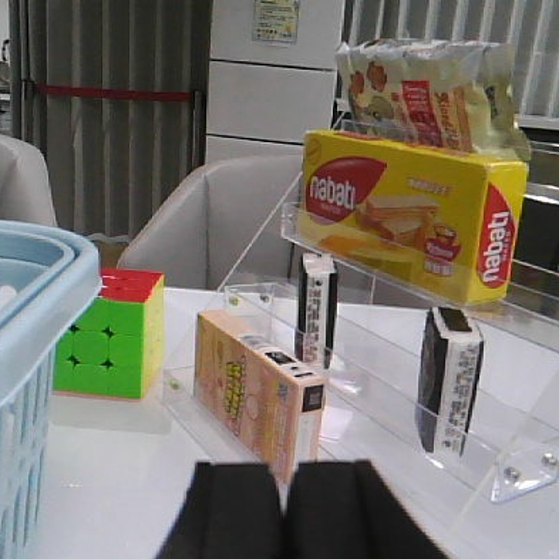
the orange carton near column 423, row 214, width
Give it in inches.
Best guess: 3.6 in.
